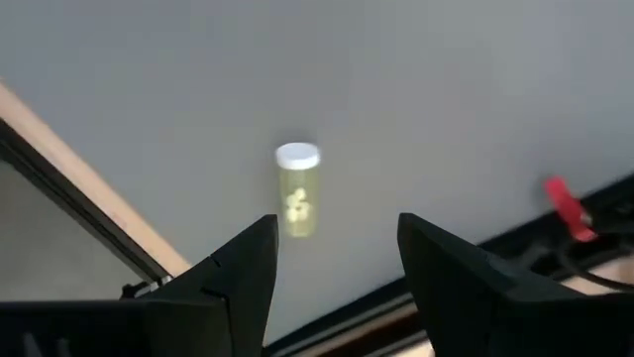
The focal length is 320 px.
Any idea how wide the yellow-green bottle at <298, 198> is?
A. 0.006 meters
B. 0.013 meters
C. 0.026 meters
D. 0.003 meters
C. 0.026 meters
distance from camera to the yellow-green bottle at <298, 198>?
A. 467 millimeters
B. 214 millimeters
B. 214 millimeters
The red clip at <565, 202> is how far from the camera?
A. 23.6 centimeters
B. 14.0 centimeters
A. 23.6 centimeters
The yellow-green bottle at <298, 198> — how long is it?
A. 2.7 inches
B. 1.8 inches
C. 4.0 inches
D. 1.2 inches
A. 2.7 inches
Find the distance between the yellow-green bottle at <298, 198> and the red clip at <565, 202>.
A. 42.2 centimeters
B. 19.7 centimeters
B. 19.7 centimeters
